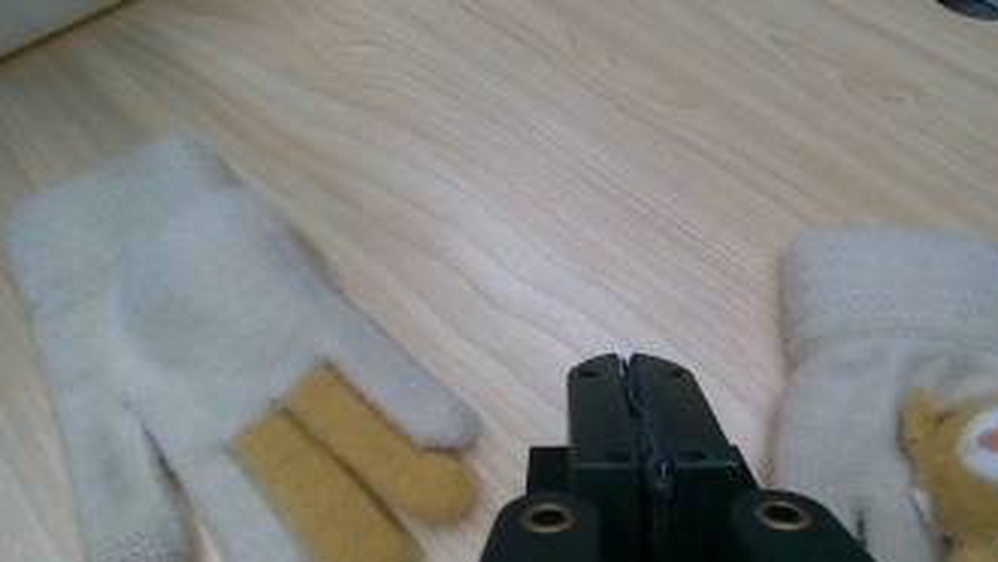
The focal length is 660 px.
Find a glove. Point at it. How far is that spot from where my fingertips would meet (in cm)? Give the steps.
Where the fingertips would meet: pixel (618, 413), depth ~ 11.2 cm
Glove: pixel (213, 361), depth ~ 19.4 cm
Ahead = object depth - fingertip depth = 19.4 - 11.2 = 8.2 cm
Right of the fingertips ~ -11.3 cm
Down from the fingertips ~ -0.9 cm
Distance = sqrt(ahead**2 + right**2 + down**2) = sqrt(8.2**2 + (-11.3)**2 + (-0.9)**2) = 14.0 cm
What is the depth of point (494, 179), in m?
0.255
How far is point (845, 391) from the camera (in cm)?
19.5
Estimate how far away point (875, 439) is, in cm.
18.8
